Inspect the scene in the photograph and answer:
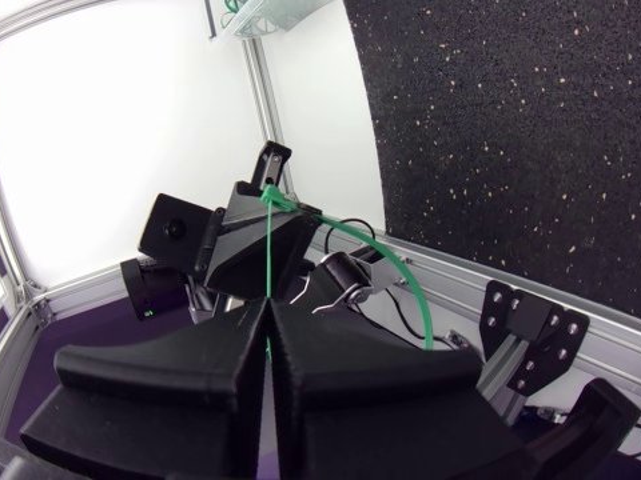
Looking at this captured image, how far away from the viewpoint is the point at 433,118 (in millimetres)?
371

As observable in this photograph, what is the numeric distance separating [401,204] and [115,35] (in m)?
0.749

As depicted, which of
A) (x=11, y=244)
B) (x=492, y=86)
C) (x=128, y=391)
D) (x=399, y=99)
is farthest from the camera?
(x=11, y=244)

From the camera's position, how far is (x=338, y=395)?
4.1 centimetres

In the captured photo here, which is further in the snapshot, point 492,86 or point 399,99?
point 399,99

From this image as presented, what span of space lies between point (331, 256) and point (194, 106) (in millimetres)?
514

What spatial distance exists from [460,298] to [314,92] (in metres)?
0.474

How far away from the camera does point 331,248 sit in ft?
2.221

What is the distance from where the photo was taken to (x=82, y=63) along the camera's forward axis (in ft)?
1.487

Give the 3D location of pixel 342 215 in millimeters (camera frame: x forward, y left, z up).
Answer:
(659, -48, 53)

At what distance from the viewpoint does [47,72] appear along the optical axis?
40.6cm

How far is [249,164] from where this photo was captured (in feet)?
2.517

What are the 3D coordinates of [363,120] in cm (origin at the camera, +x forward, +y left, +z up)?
(49.8, -8.1, 20.6)

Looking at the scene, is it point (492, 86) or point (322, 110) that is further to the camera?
point (322, 110)

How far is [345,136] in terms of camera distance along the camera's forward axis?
21.92 inches

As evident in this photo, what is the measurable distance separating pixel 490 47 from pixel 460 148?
141mm

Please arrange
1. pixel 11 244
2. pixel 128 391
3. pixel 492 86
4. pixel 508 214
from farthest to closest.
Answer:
pixel 11 244, pixel 508 214, pixel 492 86, pixel 128 391

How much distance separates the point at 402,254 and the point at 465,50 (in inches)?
12.73

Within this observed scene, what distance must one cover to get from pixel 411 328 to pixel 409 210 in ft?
0.825

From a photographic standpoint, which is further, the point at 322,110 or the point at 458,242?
the point at 322,110

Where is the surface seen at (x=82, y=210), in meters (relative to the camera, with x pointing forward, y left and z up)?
(0.549, 0.553, 0.066)

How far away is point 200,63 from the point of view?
24.53 inches

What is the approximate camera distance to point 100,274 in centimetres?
57.8
